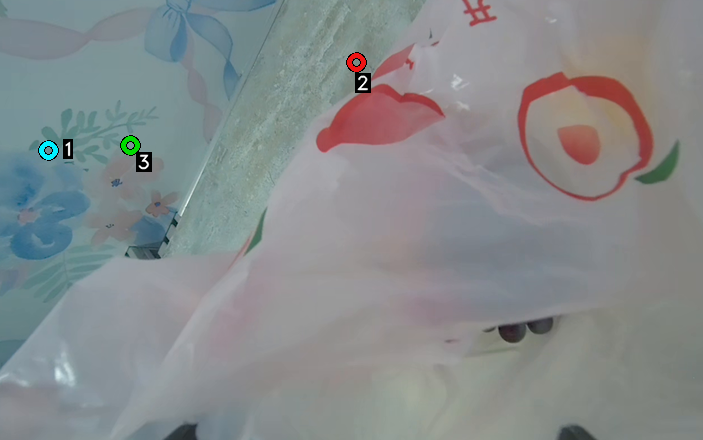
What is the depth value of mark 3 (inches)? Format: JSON {"answer_in": 21.0}
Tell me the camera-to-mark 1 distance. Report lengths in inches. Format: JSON {"answer_in": 18.6}
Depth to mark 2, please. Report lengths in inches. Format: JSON {"answer_in": 16.4}
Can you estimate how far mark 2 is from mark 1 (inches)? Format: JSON {"answer_in": 14.6}
